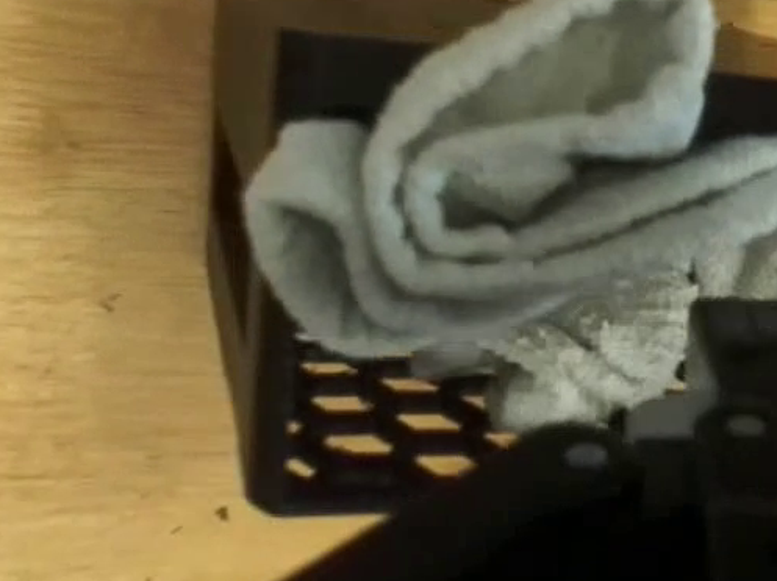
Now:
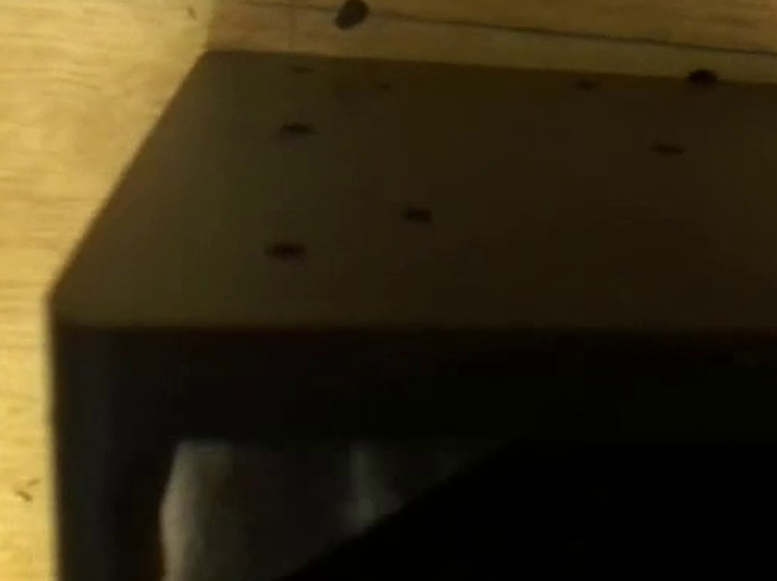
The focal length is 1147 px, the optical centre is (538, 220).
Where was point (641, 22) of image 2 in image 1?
out of view
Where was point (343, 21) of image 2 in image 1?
out of view
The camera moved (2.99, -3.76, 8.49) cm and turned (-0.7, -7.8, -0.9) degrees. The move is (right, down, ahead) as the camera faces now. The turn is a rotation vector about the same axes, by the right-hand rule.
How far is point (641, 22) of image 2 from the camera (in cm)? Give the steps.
Same point in image 1: out of view, so can't triangulate
Depth by eye ≈ 22.1 cm
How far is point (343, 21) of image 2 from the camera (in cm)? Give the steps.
Same point in image 1: out of view, so can't triangulate
Depth by eye ≈ 21.2 cm
